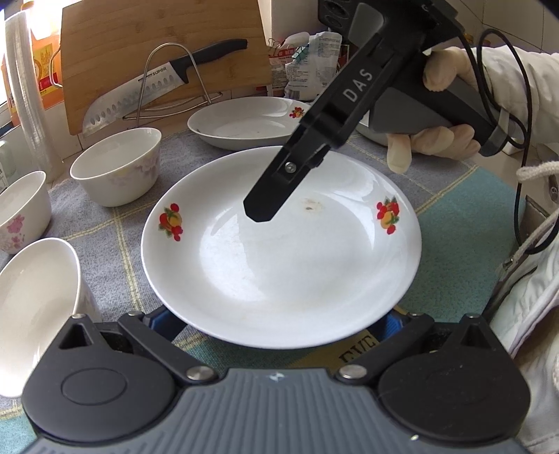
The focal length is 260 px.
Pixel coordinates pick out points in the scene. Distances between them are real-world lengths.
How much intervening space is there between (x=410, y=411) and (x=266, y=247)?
5.66 inches

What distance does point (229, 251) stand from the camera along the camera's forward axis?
0.573 feet

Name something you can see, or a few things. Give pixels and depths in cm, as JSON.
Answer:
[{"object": "grey checked cloth", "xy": [115, 231], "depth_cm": 21.2}, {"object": "wooden cutting board", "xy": [125, 36], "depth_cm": 26.4}]

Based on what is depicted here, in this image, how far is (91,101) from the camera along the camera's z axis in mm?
280

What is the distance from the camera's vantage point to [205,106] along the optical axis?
0.384 m

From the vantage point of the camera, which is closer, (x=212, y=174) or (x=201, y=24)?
(x=212, y=174)

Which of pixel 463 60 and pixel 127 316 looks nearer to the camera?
pixel 127 316

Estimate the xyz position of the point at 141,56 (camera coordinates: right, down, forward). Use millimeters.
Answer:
(-210, -275, 291)

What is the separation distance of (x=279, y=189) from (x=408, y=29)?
122mm

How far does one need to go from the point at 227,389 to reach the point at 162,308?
6.9 cm

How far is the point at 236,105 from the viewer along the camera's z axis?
1.249 ft

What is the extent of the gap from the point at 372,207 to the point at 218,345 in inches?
5.64

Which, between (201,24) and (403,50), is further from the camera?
(201,24)

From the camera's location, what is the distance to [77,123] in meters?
0.281

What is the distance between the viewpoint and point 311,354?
0.138 metres

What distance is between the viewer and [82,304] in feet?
0.333

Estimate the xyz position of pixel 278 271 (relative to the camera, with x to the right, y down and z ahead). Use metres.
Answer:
(0.001, 0.023, 0.161)

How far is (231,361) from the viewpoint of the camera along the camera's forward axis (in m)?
0.135
